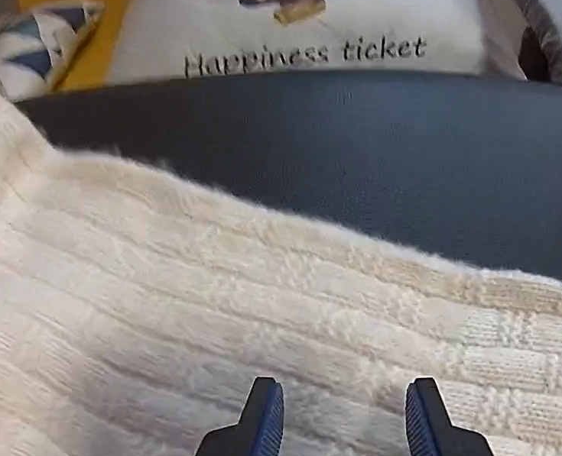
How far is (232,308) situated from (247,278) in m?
0.014

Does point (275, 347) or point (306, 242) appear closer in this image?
point (275, 347)

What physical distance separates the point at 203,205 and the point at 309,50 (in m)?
0.376

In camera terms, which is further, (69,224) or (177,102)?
(177,102)

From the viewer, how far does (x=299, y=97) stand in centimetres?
25.9

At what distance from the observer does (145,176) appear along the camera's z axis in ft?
0.732

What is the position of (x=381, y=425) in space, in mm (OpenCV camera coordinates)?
(30, 60, 132)

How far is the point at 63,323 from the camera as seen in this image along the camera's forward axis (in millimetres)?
178

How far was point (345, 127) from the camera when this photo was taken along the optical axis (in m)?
0.238

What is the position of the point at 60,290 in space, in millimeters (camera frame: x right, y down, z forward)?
(-97, 25, 189)

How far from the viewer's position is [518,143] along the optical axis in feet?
0.723

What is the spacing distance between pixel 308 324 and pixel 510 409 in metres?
0.074

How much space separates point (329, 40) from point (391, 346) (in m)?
0.448

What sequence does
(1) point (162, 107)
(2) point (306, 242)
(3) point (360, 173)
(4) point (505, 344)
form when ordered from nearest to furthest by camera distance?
(4) point (505, 344) → (2) point (306, 242) → (3) point (360, 173) → (1) point (162, 107)

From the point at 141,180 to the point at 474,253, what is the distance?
156 mm

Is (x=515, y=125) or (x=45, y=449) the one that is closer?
(x=45, y=449)

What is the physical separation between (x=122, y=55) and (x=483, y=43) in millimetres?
456

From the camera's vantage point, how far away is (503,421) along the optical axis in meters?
0.123

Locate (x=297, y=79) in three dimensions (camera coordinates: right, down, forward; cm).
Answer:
(0.8, -8.9, 27.2)

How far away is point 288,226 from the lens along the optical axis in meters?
0.191

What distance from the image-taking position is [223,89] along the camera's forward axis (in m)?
0.272

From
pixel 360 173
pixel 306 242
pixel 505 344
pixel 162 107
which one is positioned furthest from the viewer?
pixel 162 107

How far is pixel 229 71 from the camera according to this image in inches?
20.99
